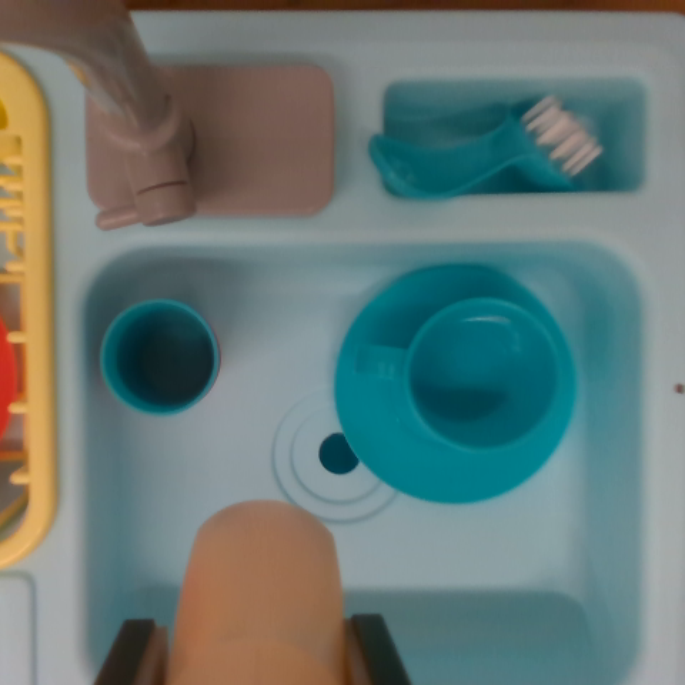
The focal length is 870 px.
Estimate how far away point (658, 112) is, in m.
0.309
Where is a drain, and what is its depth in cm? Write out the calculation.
Location: (323, 477)
Endpoints: (288, 413), (357, 518)
Apparent size = √((357 - 288)² + (518 - 413)²) = 126 px
Physical size ≈ 5.4 cm
Distance from the camera = focal length · physical size / apparent size = 870 · 5.4 / 126 = 37.3 cm
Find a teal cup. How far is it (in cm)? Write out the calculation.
Location: (474, 378)
Endpoints: (396, 413), (552, 343)
Apparent size = √((552 - 396)² + (413 - 343)²) = 171 px
Physical size ≈ 6.8 cm
Distance from the camera = focal length · physical size / apparent size = 870 · 6.8 / 171 = 34.6 cm
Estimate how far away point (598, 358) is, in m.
0.350
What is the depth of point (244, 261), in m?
0.348
